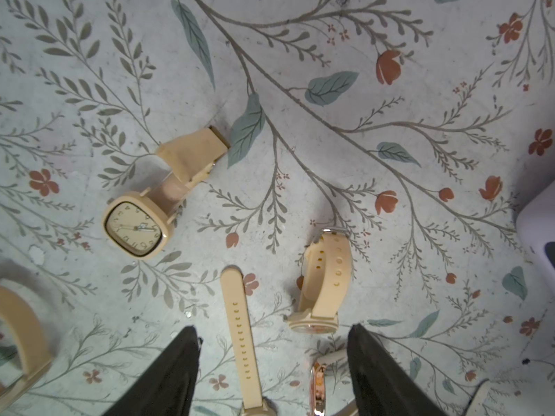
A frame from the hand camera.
> Range to the surface at <186, 28>, in millimeters? Return JSON.
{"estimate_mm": 116}
> Range to the surface at <26, 28>, in millimeters? Return JSON.
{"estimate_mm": 111}
> Range to the surface at <504, 243>, in millimeters? Return JSON.
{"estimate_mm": 168}
> Range to the surface at <194, 43>, in millimeters? Return JSON.
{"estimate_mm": 118}
> Range to the surface at <498, 63>, in millimeters? Return JSON.
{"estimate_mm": 136}
> Range to the surface at <163, 261>, in millimeters? Return JSON.
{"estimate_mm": 146}
